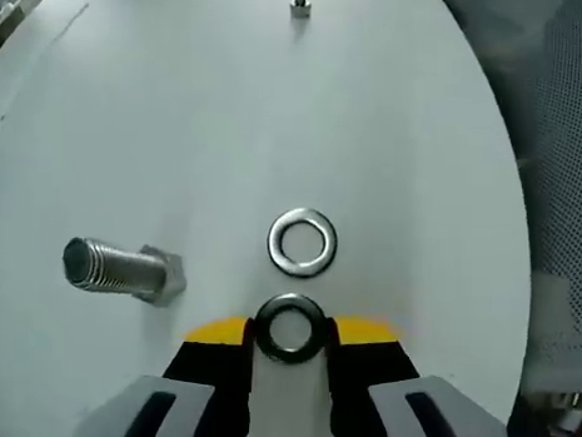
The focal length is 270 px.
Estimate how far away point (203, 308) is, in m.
0.127
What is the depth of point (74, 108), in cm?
17.9
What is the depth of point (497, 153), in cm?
15.4
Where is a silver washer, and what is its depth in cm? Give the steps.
Position in the image: (298, 215)
Edges: (268, 242), (336, 242)
Span in the image = 336 − 268 = 68 px
Real span ≈ 3.5 cm
Depth = focal length × real span ÷ span in the image = 270 × 3.5 ÷ 68 = 13.9 cm
